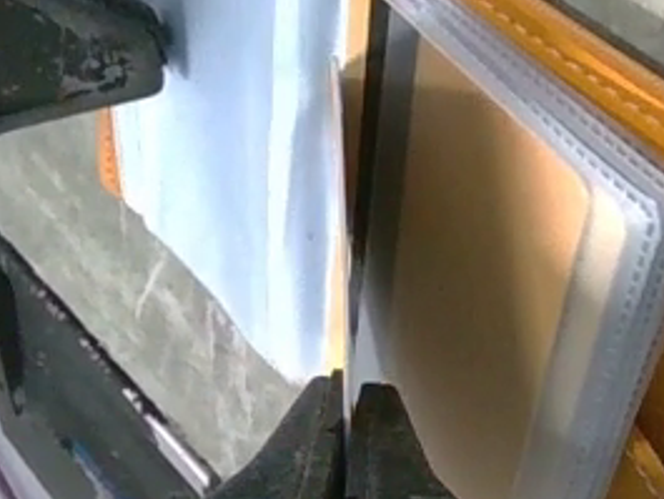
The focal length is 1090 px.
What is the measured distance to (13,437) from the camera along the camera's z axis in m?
0.485

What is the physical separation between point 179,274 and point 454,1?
0.478 ft

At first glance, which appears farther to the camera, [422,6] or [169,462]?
[169,462]

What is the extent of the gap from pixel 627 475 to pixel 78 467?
0.306 metres

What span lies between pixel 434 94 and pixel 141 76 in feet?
0.236

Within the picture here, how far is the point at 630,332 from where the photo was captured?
119 mm

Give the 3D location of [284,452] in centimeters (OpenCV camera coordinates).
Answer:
(-0.5, 2.1, 11.3)

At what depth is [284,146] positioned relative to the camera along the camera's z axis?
18.2 centimetres

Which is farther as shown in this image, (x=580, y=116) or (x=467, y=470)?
(x=467, y=470)

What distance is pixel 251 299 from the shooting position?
0.687 ft

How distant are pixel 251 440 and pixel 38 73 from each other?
114 millimetres

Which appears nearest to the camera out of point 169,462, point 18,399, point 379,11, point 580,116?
point 580,116

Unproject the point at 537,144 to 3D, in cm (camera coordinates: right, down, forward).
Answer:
(2.4, -1.2, 12.6)

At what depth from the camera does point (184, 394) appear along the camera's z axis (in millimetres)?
300

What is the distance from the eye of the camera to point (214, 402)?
281 mm

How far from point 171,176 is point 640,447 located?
12.2 centimetres

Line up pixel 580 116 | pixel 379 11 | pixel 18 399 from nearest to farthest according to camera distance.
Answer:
pixel 580 116, pixel 379 11, pixel 18 399

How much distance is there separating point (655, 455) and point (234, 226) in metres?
0.099

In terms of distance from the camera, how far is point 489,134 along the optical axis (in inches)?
5.31

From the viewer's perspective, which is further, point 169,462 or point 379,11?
point 169,462

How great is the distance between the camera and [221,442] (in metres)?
0.289

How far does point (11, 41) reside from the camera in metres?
0.188

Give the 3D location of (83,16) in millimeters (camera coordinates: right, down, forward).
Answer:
(-42, -39, 187)
